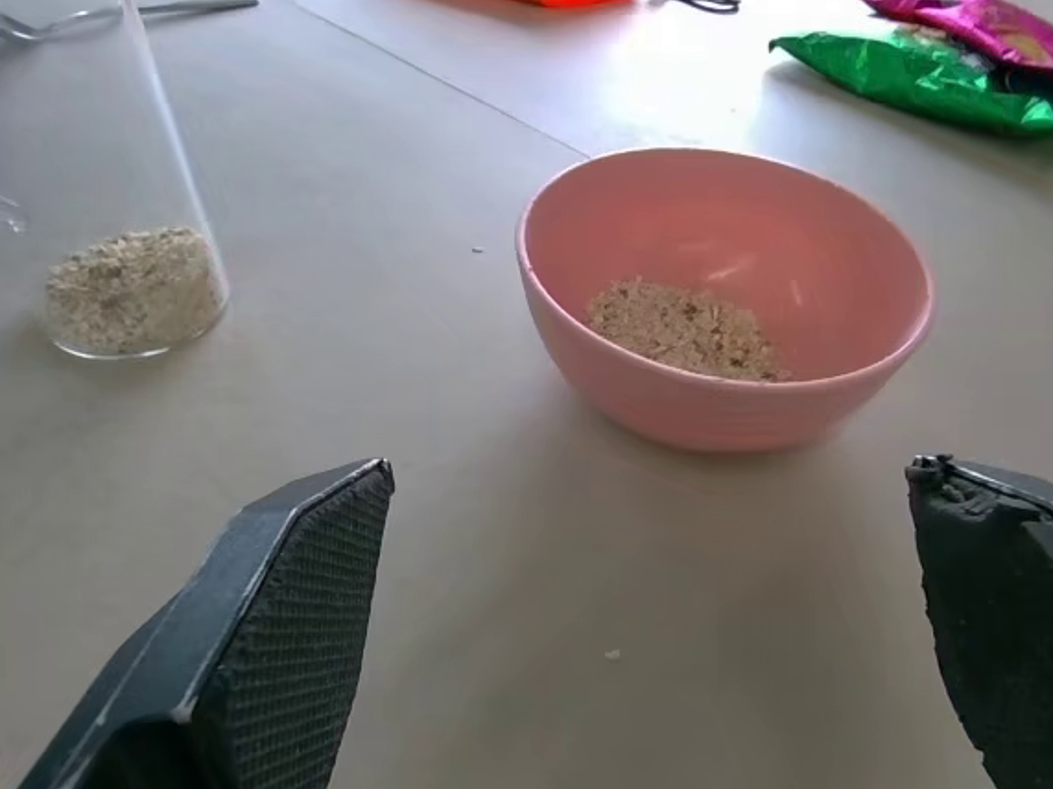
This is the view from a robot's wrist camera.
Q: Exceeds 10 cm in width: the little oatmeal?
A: no
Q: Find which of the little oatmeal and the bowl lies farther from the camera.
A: little oatmeal
